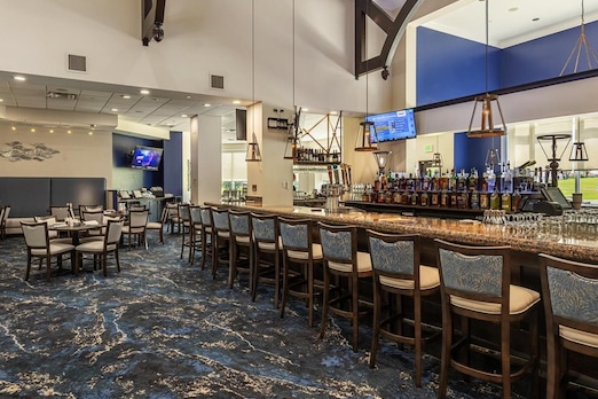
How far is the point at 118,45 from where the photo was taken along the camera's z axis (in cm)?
612

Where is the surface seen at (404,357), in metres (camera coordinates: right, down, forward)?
(0.85, 1.26, 3.20)

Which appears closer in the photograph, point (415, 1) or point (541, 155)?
point (415, 1)

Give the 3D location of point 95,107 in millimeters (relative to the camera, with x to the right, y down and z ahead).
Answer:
(-4991, -2267, 9446)

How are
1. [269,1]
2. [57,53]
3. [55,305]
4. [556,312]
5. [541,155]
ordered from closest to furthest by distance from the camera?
[556,312] → [55,305] → [57,53] → [269,1] → [541,155]

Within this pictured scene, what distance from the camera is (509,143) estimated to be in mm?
9370

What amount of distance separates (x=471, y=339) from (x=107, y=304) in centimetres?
389

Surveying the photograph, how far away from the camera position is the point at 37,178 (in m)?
10.6

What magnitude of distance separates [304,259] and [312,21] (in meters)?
5.96

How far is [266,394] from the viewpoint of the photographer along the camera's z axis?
266 cm

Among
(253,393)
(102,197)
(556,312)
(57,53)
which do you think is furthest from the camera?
(102,197)

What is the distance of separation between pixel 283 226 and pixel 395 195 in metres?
3.30

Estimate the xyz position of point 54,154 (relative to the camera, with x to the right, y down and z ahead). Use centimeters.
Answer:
(-693, -129, 1094)

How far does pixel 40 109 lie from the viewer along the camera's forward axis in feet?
32.2

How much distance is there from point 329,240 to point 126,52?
4954 millimetres

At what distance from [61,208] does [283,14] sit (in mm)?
6297

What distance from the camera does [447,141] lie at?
379 inches

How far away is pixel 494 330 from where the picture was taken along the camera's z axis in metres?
2.94

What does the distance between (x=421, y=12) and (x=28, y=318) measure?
8.41m

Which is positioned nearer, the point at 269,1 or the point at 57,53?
the point at 57,53

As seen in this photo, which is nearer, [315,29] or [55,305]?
[55,305]

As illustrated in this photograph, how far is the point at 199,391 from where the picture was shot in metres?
2.69

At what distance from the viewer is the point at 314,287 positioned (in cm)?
414
